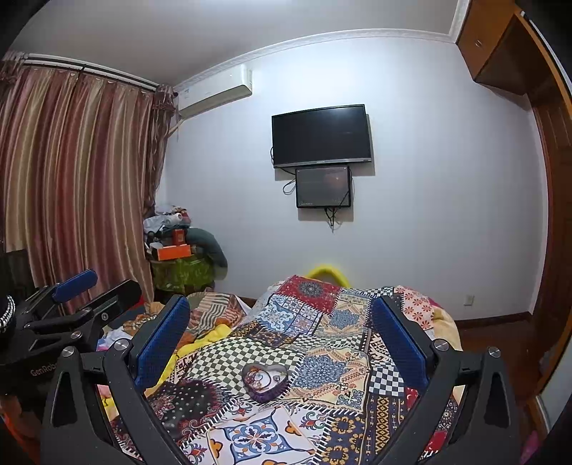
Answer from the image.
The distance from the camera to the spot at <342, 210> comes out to 1.54 metres.
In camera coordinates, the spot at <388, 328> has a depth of 0.09 metres.
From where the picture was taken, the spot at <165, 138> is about 2.05 metres away.
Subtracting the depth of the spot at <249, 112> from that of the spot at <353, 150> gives -0.34 metres.
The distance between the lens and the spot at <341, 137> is 1.39 metres.
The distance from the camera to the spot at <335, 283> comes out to 1.59 metres.
